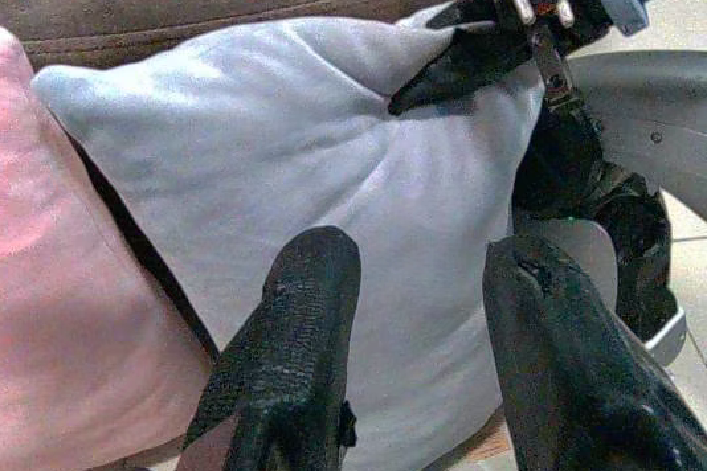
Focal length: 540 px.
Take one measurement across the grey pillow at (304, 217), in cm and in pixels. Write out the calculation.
Actual size ≈ 19.9 cm
Edges: (190, 299), (485, 88)
Size in the image = √((485 − 190)² + (299 − 88)²) = 363 px
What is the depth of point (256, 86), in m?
0.24
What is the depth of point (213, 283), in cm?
28.8
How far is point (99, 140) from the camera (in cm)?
23.2
